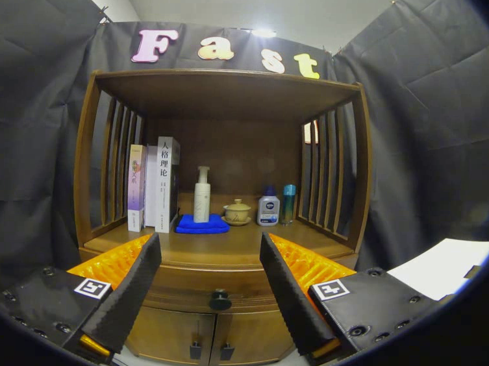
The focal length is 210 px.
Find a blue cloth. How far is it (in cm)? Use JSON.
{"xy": [187, 226], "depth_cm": 48.6}
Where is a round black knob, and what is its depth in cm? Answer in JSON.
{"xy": [221, 303], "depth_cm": 26.8}
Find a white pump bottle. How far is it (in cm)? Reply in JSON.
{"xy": [201, 187], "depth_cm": 56.4}
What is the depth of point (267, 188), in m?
0.59
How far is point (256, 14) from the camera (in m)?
1.36
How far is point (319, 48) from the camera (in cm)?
134.1
